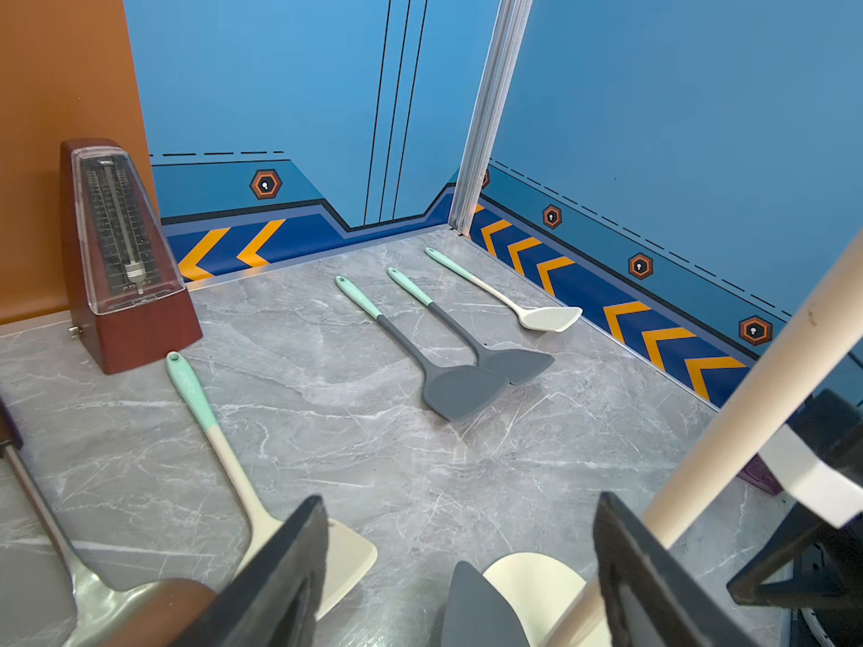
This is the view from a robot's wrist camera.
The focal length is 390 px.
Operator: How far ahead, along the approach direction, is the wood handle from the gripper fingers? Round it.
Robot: The wood handle: 17 centimeters.
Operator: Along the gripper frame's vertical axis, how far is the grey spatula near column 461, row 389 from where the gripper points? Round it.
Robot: It's 22 centimeters down in the gripper's frame.
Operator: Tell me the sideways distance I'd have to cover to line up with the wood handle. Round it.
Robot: Something like 36 centimeters left.
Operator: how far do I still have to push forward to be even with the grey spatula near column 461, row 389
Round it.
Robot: 31 centimeters forward.
